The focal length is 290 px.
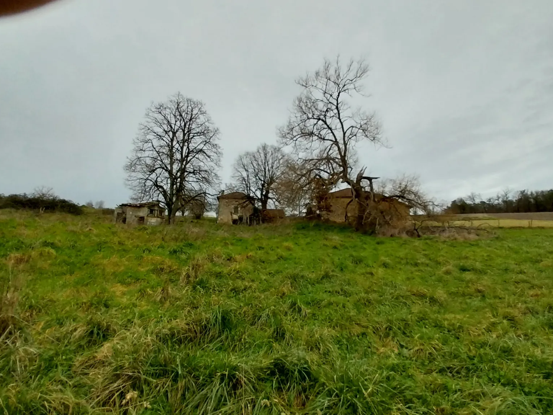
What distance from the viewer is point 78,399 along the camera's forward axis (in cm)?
289

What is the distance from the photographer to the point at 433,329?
4.80 m

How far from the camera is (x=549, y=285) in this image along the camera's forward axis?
7.33 meters

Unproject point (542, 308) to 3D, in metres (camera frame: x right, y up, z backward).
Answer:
(5.63, -2.13, -5.76)

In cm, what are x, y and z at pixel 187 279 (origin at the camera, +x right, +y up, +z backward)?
(-204, -167, -689)

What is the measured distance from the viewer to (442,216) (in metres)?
18.7

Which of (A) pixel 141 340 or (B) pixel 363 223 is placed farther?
(B) pixel 363 223

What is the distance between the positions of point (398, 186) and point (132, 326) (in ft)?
61.1

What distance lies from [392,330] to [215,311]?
2.98 meters

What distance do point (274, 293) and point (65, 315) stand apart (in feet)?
11.9

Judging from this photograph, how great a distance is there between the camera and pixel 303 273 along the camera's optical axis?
7.95m

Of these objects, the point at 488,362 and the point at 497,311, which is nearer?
the point at 488,362

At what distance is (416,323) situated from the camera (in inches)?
200

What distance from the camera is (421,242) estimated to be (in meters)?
15.0

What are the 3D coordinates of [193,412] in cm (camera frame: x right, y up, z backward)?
(-78, -197, -285)

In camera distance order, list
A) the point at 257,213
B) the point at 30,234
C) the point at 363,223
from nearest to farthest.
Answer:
the point at 30,234 < the point at 363,223 < the point at 257,213

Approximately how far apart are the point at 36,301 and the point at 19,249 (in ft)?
13.8

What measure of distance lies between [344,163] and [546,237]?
45.3 feet

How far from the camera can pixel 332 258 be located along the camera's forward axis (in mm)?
10108

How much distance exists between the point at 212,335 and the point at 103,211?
3610cm

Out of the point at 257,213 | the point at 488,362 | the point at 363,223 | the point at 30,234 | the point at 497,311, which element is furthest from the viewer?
the point at 257,213

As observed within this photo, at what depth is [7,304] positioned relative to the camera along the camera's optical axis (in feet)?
13.3
